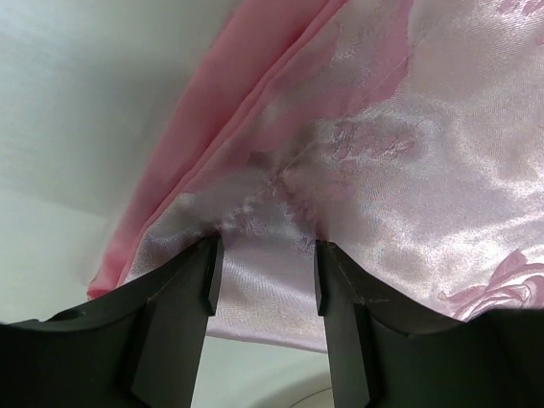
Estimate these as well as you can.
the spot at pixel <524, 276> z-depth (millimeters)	214
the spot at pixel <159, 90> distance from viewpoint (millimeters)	99
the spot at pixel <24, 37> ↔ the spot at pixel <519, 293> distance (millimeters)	270
